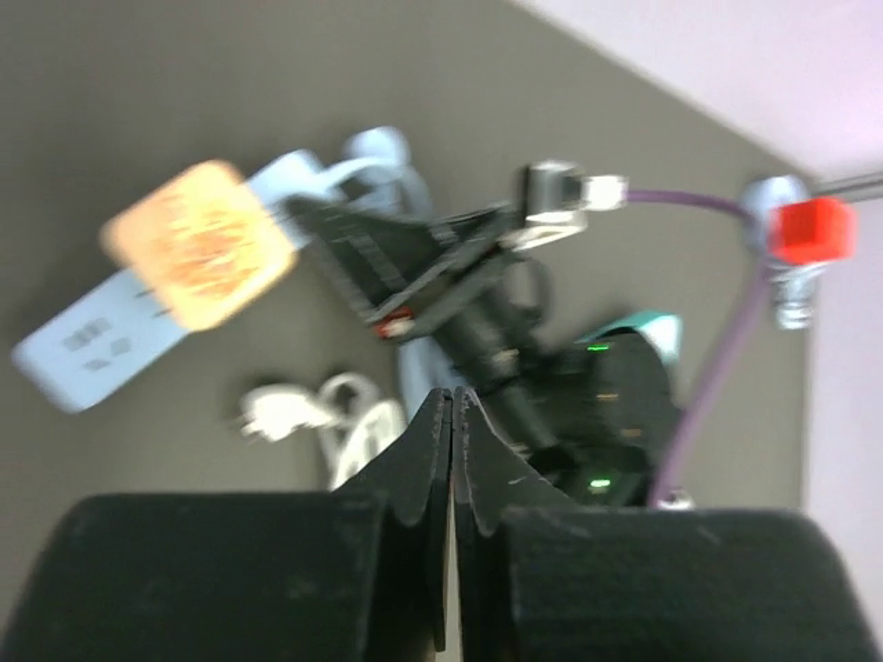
Does aligning the hand with the point seen at (75, 345) involve moving right?
No
How far is the point seen at (75, 345) beyond where the jaws currently end, along the gripper axis, in cm? Number only.
8.3
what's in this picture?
A wrist camera view of a grey surface with a black robot arm and gripper, a pale blue bar with an orange block-like piece across it, a white cable and a purple cable, with dark gripper jaws in the foreground.
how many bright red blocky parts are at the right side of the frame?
There is one.
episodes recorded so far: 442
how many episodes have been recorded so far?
442 episodes
